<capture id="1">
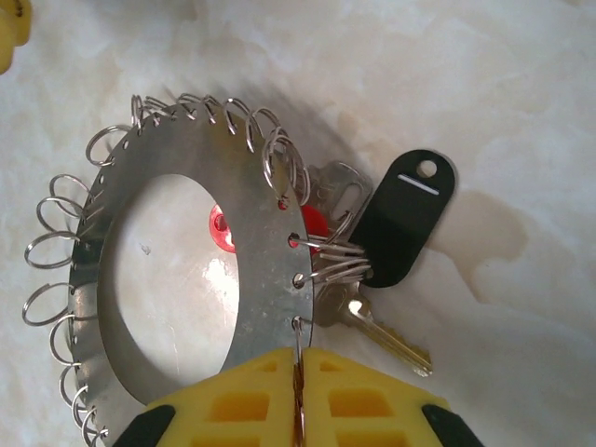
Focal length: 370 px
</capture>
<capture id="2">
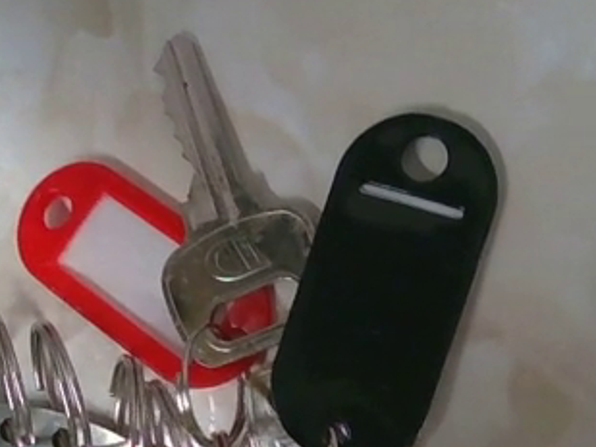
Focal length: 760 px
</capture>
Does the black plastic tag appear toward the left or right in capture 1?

right

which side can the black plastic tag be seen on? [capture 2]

right

